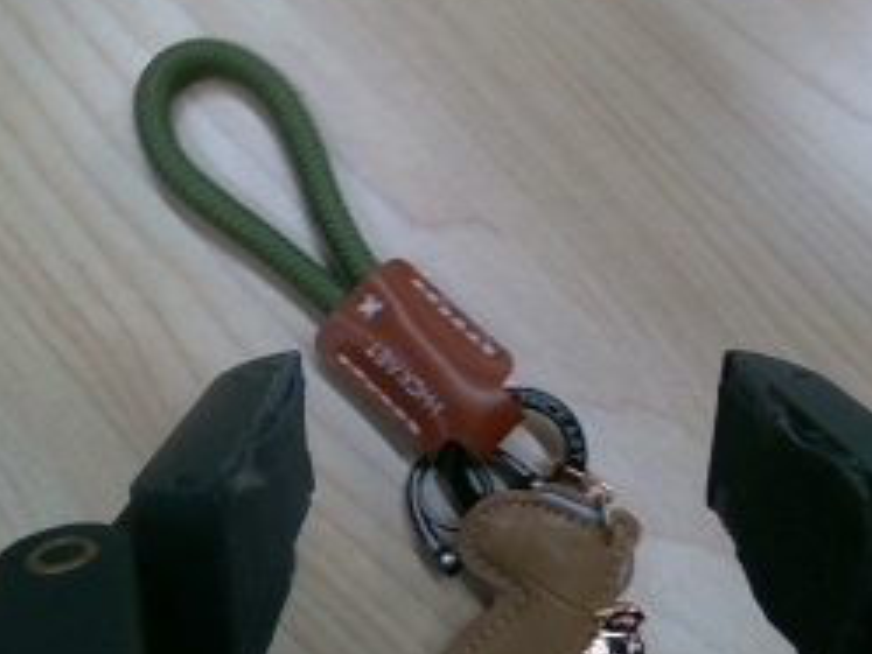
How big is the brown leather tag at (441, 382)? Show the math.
Actual size ≈ 3.9 cm
Edges: (348, 295), (501, 438)
Size in the image = √((501 − 348)² + (438 − 295)²) = 209 px
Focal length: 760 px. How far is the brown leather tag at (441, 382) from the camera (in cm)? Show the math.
Distance = focal length × actual size / size in the image = 760 × 3.9 / 209 = 14.2 cm
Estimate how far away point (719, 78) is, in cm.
17.9
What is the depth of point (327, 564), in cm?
14.4
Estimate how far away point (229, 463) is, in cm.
7.2
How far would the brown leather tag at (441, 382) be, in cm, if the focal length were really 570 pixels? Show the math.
Distance = focal length × actual size / size in the image = 570 × 3.9 / 209 = 10.6 cm
